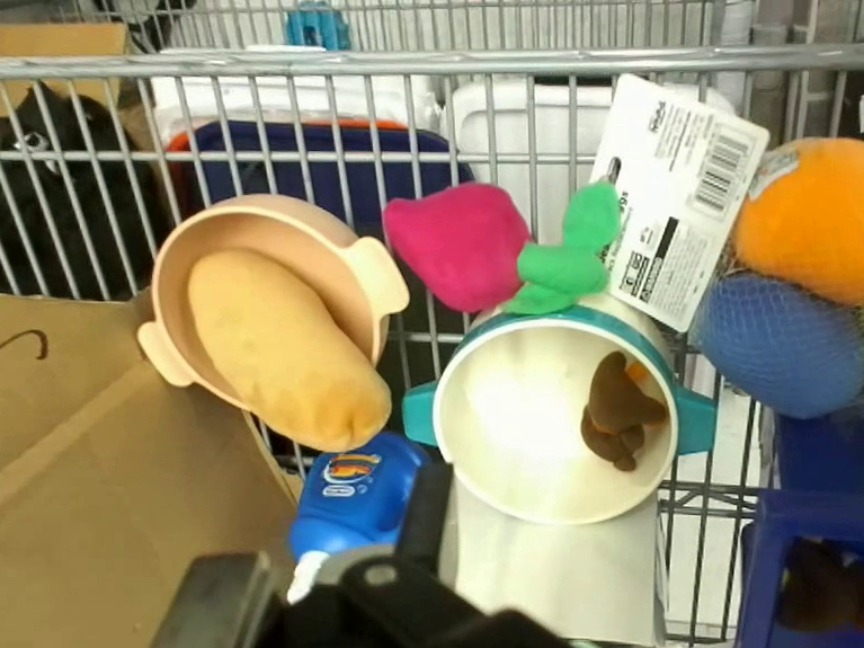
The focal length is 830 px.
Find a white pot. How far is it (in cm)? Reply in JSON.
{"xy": [509, 416], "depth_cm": 46.9}
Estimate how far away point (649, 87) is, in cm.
37.3
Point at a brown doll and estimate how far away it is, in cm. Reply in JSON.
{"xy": [825, 593], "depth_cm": 47.7}
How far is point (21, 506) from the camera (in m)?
0.373
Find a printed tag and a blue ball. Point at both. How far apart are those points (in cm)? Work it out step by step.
Printed tag: at (683, 203), depth ≈ 38.2 cm
Blue ball: at (783, 345), depth ≈ 36.9 cm
Difference in the image plane ≈ 7.9 cm
Depth difference = 38.2 - 36.9 = 1.3 cm
Distance = sqrt(difference in the image plane^2 + depth difference^2) = sqrt(7.9^2 + 1.3^2) = 8.0 cm
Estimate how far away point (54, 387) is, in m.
0.398
